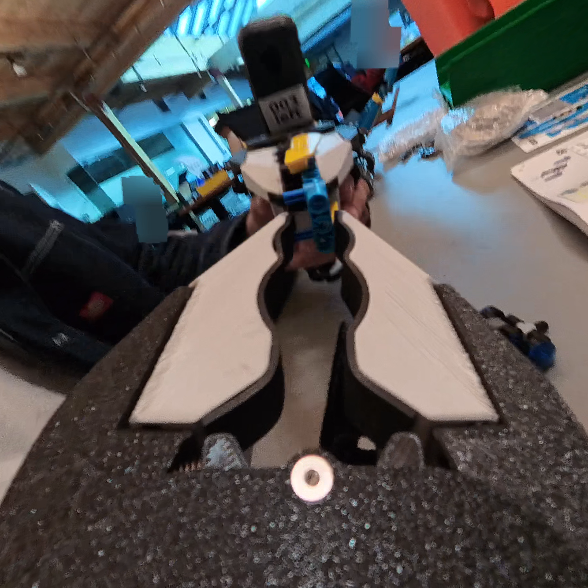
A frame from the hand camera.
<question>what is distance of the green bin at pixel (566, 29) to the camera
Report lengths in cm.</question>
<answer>37.5 cm</answer>
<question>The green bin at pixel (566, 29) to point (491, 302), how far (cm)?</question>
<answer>41.5 cm</answer>
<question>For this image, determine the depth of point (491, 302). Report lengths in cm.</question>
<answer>22.1 cm</answer>
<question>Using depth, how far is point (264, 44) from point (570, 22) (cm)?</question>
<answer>40.3 cm</answer>
